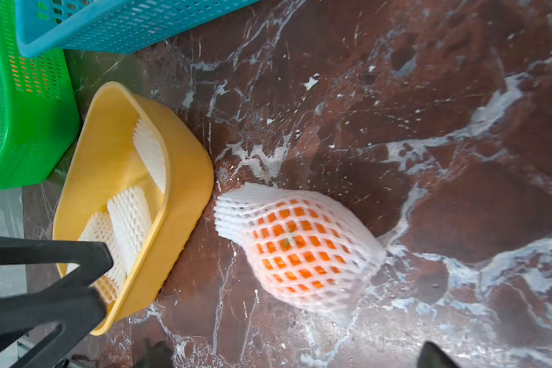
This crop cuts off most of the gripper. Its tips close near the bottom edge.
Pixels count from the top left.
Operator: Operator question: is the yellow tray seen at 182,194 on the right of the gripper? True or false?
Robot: false
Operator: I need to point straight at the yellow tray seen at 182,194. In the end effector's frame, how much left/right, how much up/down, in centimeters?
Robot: left: 10.0 cm; down: 3.5 cm
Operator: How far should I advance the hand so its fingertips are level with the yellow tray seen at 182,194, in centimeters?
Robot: roughly 16.7 cm
